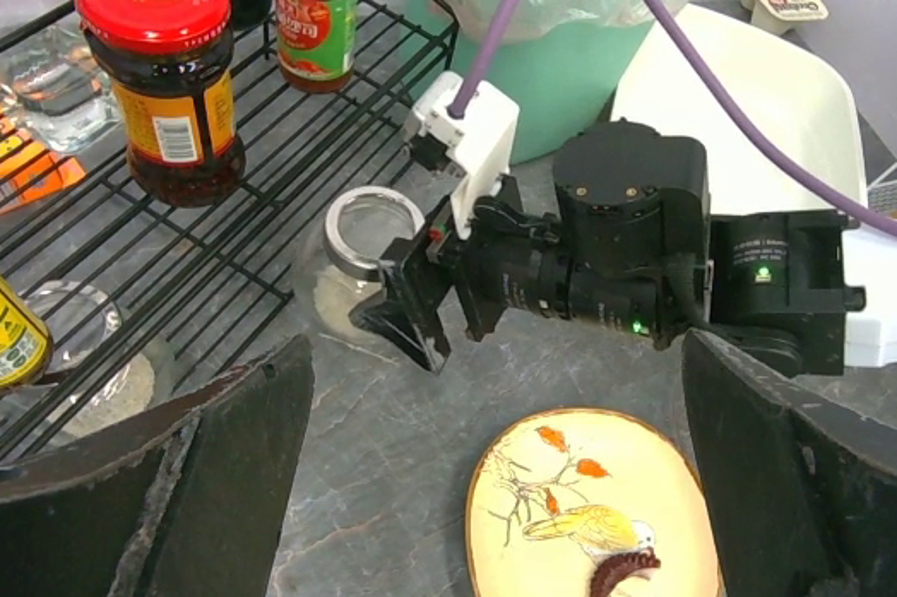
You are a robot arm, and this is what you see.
If someone wants the gripper to back off from the red-lidded jar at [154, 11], which way, left or right, should they move it in the camera's view?

right

To keep clear of the red-lidded jar, which way should the gripper head, left or right, from the camera's view?

right

